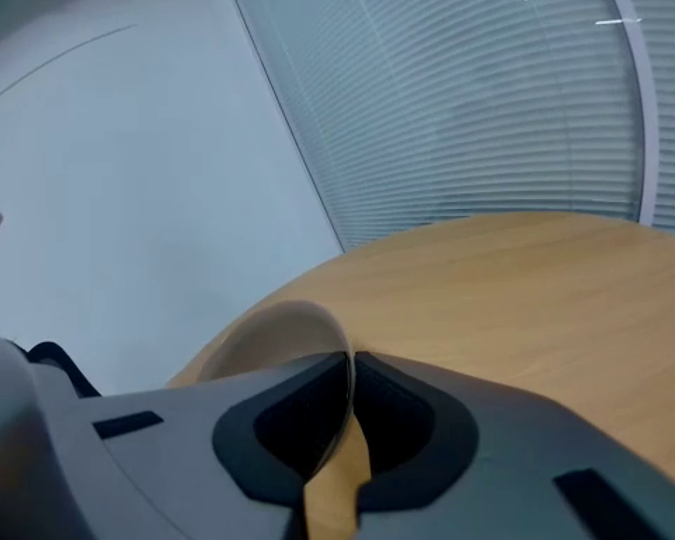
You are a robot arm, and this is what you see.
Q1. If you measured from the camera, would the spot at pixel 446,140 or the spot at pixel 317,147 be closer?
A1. The spot at pixel 446,140 is closer to the camera.

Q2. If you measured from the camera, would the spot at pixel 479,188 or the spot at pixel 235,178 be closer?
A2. The spot at pixel 479,188 is closer to the camera.

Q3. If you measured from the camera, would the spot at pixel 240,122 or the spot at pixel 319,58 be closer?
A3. The spot at pixel 319,58 is closer to the camera.

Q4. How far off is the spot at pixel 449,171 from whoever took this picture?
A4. Around 18.2 in.

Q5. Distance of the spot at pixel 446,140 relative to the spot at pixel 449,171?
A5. Straight line: 3.2 in.

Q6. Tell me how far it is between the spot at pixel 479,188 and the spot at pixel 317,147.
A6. Roughly 24.2 in in a straight line.

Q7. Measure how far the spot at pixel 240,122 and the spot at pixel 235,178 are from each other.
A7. approx 9.8 in

